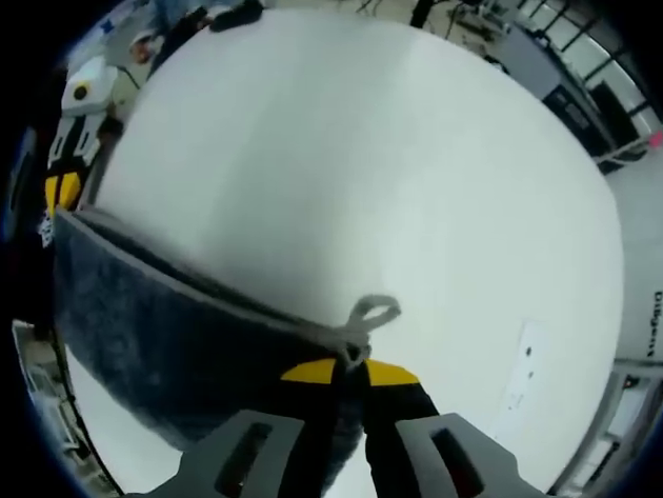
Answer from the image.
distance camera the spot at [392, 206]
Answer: That's 16.2 cm.
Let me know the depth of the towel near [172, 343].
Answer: It's about 13.2 cm away.
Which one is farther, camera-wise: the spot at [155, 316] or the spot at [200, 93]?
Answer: The spot at [200, 93] is the more distant one.
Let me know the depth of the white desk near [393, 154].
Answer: The white desk near [393, 154] sits about 17.1 cm away.
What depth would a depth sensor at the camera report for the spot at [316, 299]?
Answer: Depth: 14.9 cm.
